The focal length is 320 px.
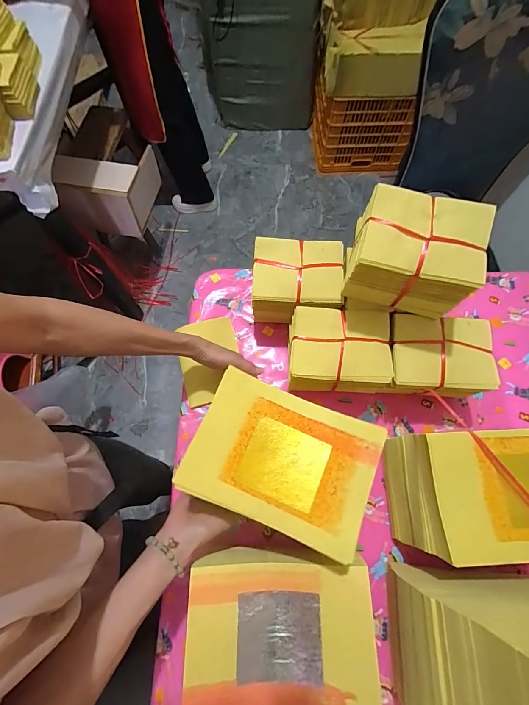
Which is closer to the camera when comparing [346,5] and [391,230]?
[391,230]

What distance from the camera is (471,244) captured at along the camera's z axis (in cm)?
41.2

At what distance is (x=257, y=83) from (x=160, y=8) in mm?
629

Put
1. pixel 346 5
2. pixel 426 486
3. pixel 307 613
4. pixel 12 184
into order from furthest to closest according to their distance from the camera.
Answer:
pixel 346 5
pixel 12 184
pixel 426 486
pixel 307 613

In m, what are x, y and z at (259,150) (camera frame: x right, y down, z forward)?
(-0.029, -1.112, 1.755)

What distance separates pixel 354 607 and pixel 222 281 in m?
0.596

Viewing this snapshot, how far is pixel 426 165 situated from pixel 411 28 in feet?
2.072

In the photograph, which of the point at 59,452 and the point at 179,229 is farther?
the point at 179,229

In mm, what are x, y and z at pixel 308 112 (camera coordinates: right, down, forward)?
(234, -1273, 1687)

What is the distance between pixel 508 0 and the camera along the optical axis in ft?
2.196

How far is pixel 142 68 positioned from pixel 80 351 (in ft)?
4.065

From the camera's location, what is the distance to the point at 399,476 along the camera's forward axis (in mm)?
519

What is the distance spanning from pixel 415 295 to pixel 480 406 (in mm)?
315

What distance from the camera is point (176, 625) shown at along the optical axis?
503 mm

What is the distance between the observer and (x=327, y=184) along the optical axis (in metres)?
1.671

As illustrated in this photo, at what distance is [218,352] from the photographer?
535 millimetres

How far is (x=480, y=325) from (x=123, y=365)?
1.302 meters

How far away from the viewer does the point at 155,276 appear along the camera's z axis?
5.140 ft

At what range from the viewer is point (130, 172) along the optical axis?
3.714 ft

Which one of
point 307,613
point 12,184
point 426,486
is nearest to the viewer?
point 307,613

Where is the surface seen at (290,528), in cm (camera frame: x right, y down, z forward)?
(3.2, 21.3, 38.7)

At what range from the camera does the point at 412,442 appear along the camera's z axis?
48.2 centimetres
